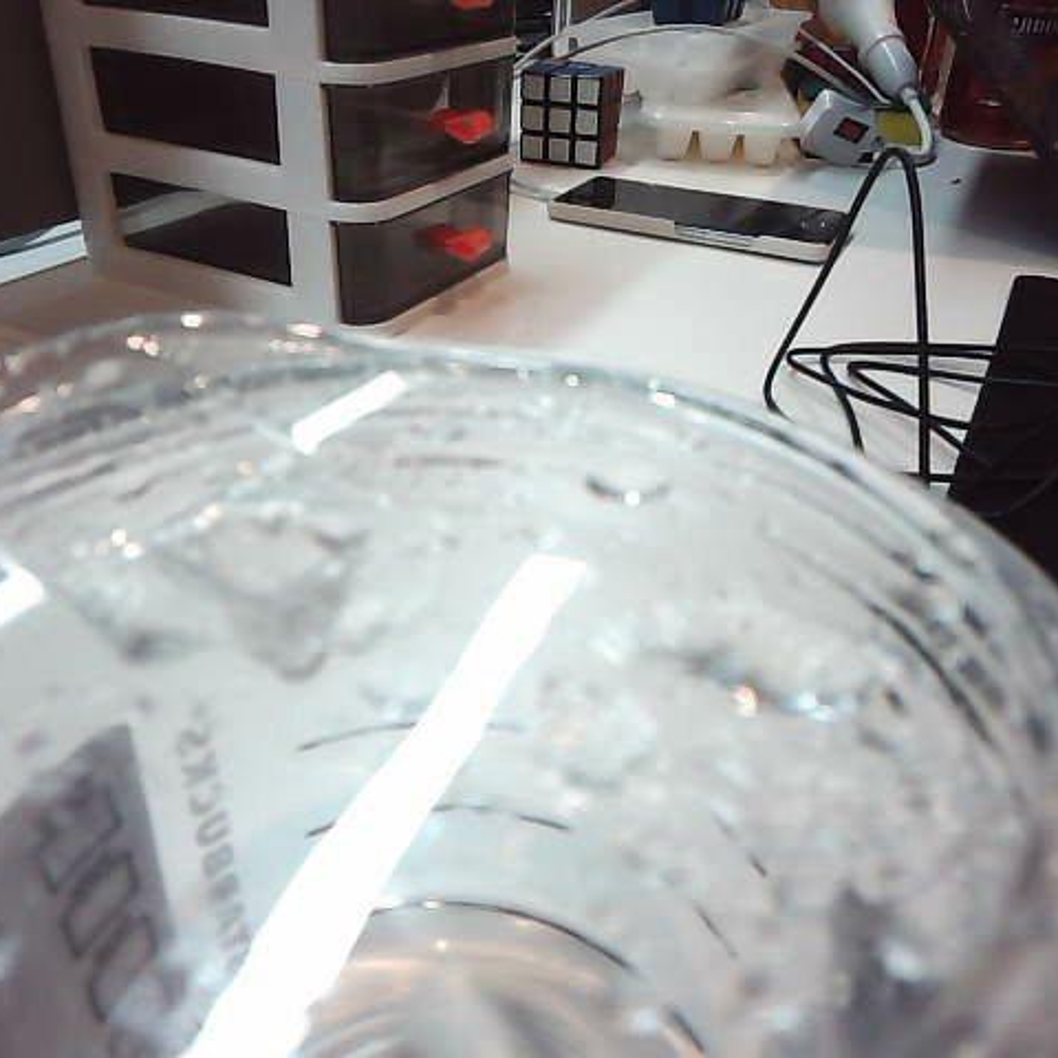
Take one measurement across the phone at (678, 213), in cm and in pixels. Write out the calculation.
Actual size ≈ 16.0 cm
Edge pixels: (559, 194), (834, 238)
Size in pixels = √((834 − 559)² + (238 − 194)²) = 278 px
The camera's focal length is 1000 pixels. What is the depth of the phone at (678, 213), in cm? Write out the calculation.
Depth = focal length × actual size ÷ size in pixels = 1000 × 16.0 ÷ 278 = 57.6 cm
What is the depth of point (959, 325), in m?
0.46
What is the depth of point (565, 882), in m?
0.20
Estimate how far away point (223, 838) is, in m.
0.21
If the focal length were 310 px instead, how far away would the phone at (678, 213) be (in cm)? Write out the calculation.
Depth = focal length × actual size ÷ size in pixels = 310 × 16.0 ÷ 278 = 17.8 cm
